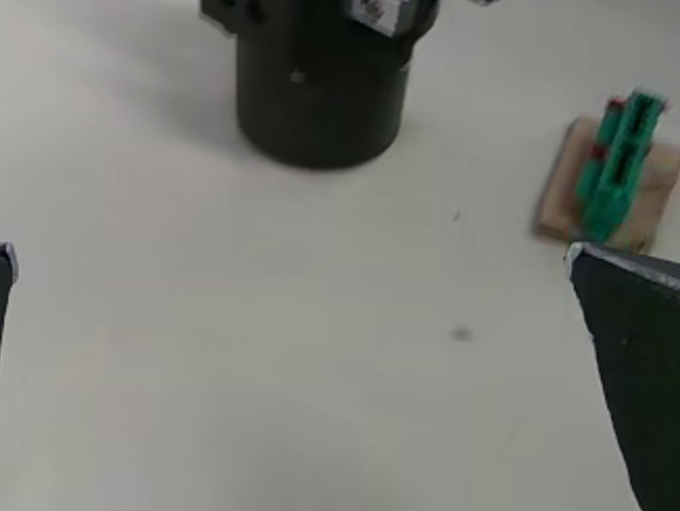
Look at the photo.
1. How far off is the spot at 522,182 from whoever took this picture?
approximately 23.1 centimeters
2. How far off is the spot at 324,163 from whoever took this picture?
approximately 22.2 centimeters
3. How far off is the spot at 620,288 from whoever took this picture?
approximately 9.6 centimeters
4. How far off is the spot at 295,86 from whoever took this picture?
approximately 20.1 centimeters
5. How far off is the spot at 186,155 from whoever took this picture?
approximately 22.7 centimeters
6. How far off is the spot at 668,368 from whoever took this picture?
approximately 8.5 centimeters
